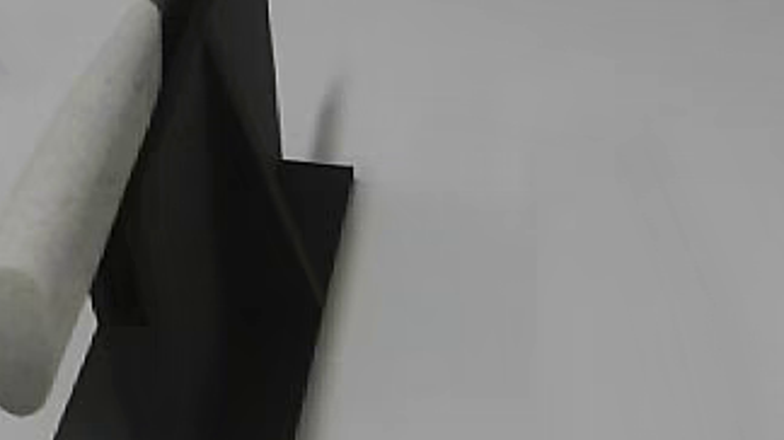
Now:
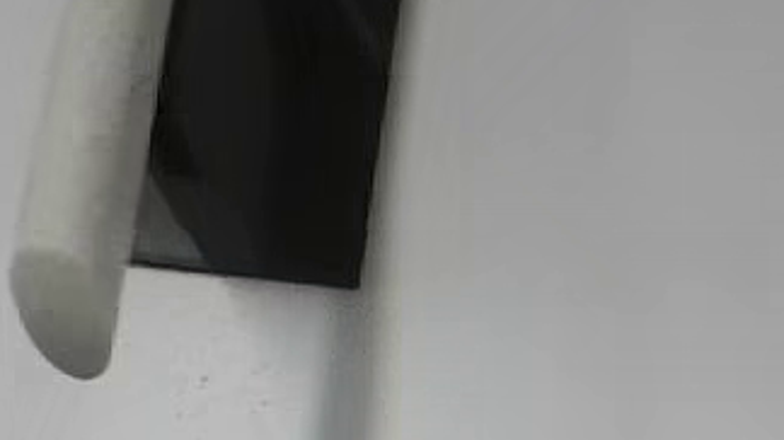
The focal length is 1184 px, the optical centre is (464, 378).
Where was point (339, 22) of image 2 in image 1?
[283, 250]
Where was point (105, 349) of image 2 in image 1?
[46, 383]
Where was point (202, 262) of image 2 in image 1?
out of view
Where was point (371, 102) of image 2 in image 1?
[306, 332]
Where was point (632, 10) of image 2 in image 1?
[543, 273]
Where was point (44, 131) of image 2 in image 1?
[18, 192]
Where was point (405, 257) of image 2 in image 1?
out of view
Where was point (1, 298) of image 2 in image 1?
out of view
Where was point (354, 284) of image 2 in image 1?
out of view
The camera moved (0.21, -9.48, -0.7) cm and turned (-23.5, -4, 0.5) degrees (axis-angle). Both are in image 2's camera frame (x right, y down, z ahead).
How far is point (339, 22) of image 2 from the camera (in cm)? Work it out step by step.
Match in image 1: (283, 250)
Lens distortion: small
Corrected for the turn = (283, 250) rotated by (23.5, 4, -0.5) degrees = (345, -291)
Shift in y = -291 − 22 = -313 px
Pixels from centre = -291 − 378 = -669 px
Depth = (focal length × move down − pixels from centre × move ahead) ÷ shift = (1184 × (-9.48) − (-669) × (-0.7)) ÷ (-313) = (-11224.32 − 468.3) ÷ (-313) = -11692.62 ÷ (-313) = 37.4 cm
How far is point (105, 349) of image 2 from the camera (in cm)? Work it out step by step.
Match in image 1: (46, 383)
Lens distortion: small
Corrected for the turn = (46, 383) rotated by (23.5, 4, -0.5) degrees = (104, -121)
Shift in y = -121 − 349 = -470 px
Pixels from centre = -121 − 378 = -499 px
Depth = (focal length × move down − pixels from centre × move ahead) ÷ shift = (1184 × (-9.48) − (-499) × (-0.7)) ÷ (-470) = (-11224.32 − 349.3) ÷ (-470) = -11573.62 ÷ (-470) = 24.6 cm
